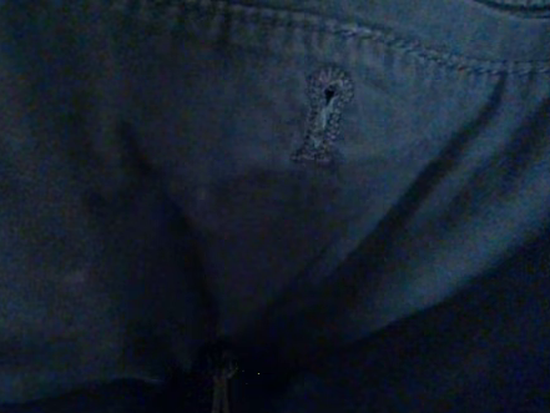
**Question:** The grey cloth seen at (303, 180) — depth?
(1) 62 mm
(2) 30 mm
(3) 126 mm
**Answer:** (3)

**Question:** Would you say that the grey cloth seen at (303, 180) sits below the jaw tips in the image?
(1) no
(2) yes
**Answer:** (1)

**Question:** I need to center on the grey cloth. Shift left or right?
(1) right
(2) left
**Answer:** (1)

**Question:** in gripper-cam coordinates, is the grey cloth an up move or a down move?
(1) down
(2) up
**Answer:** (2)

